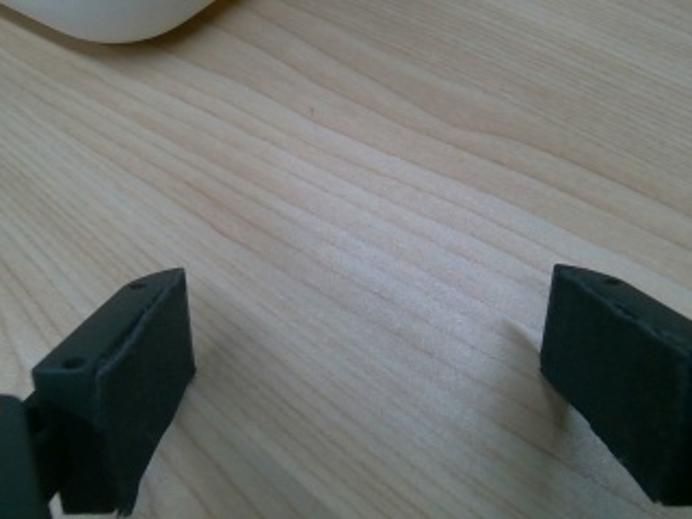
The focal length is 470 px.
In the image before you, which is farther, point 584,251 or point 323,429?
point 584,251

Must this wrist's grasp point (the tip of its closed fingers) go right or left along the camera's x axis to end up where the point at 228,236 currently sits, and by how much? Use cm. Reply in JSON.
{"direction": "left", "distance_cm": 3.5}

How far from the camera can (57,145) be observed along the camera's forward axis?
133mm

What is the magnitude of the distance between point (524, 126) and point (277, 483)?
11.8 centimetres

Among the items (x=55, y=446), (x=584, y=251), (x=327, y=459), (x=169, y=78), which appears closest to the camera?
(x=55, y=446)

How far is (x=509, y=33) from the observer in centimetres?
16.2

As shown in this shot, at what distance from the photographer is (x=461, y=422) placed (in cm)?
10.0

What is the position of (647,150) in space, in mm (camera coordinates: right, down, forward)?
(87, -32, 139)

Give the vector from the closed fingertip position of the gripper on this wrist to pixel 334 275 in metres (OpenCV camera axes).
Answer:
(-0.007, -0.002, 0.003)

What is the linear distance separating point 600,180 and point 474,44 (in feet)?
0.208

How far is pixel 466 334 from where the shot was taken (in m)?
0.110

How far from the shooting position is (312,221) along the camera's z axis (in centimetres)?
12.3

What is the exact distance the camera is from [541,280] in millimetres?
117

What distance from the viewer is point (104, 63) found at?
151 millimetres

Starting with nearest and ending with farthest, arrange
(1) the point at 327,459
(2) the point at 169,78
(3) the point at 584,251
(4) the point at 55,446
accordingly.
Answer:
(4) the point at 55,446 < (1) the point at 327,459 < (3) the point at 584,251 < (2) the point at 169,78

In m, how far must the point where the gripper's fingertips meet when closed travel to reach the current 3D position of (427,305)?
0.015

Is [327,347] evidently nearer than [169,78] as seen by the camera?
Yes

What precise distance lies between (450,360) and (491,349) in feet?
0.033

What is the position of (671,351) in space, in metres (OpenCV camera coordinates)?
(0.041, 0.012, 0.061)

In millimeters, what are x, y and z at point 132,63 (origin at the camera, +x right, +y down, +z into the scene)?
(-70, -64, 151)

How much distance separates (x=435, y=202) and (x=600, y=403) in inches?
2.63

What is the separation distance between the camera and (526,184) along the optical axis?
0.432 feet

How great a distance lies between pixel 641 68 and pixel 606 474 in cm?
12.9

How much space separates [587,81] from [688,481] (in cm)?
12.8

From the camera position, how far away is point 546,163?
13.5 centimetres

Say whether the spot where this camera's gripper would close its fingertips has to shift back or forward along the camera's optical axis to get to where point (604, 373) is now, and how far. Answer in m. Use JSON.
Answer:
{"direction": "back", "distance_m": 0.039}
